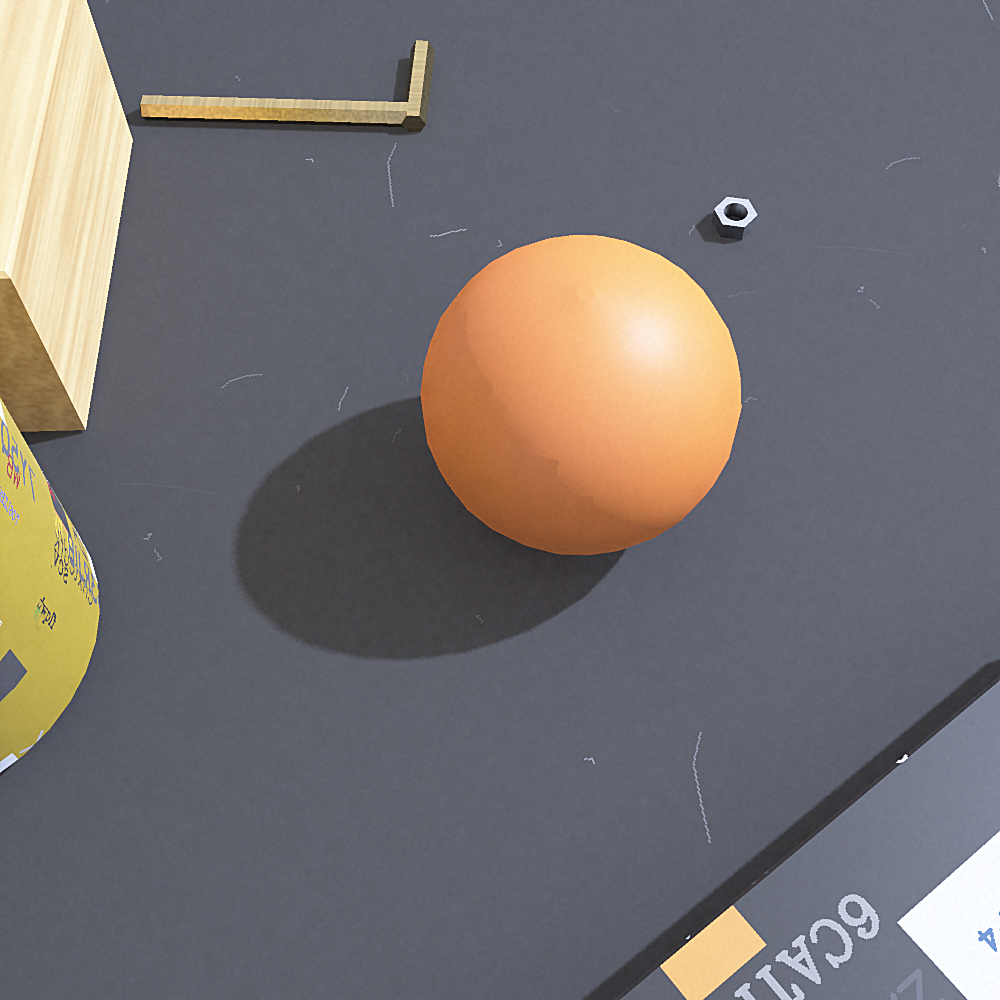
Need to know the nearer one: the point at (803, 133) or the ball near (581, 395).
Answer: ball near (581, 395)
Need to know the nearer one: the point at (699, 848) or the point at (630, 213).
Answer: point at (699, 848)
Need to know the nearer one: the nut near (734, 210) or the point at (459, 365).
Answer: point at (459, 365)
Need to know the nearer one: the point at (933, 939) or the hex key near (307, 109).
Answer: point at (933, 939)
